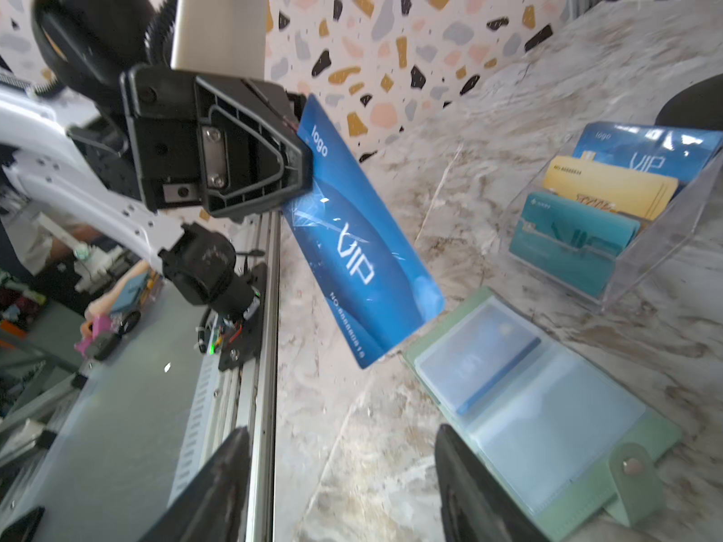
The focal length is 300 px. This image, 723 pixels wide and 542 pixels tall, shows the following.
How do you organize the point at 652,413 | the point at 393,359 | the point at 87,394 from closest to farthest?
the point at 652,413
the point at 393,359
the point at 87,394

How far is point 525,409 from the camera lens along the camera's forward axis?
0.229 metres

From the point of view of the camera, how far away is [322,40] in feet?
1.864

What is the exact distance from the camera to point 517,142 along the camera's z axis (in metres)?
0.433

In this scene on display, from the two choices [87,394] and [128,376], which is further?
[87,394]

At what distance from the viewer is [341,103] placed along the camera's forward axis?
63.4cm

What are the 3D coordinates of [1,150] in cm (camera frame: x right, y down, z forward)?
(-39.5, -12.4, 30.6)

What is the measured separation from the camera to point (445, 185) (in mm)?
450

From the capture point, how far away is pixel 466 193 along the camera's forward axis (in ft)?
1.367

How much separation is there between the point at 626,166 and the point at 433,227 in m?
0.191

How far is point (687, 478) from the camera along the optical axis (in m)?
0.183

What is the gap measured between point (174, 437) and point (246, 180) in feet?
1.265

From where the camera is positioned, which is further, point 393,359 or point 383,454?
point 393,359

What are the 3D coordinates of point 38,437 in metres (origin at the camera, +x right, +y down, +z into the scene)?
(-0.599, 0.289, 0.526)

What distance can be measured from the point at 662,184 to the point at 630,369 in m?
0.124

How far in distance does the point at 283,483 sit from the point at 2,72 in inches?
18.64

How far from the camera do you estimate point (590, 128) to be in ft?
0.935

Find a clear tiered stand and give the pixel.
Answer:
(609, 211)

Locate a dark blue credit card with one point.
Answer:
[355, 244]
